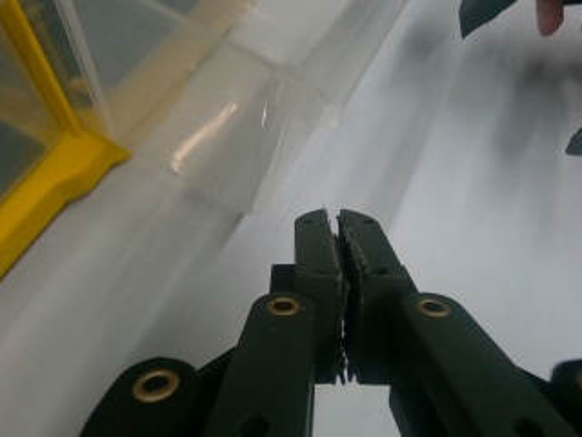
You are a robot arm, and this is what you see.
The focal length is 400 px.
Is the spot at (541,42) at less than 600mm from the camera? Yes
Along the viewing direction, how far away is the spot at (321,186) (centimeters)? About 20.5cm
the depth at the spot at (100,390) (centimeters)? About 14.9cm
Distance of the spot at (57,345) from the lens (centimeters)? About 15.3cm
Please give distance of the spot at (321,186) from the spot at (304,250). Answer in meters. About 0.122m
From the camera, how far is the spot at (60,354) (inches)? About 6.0in
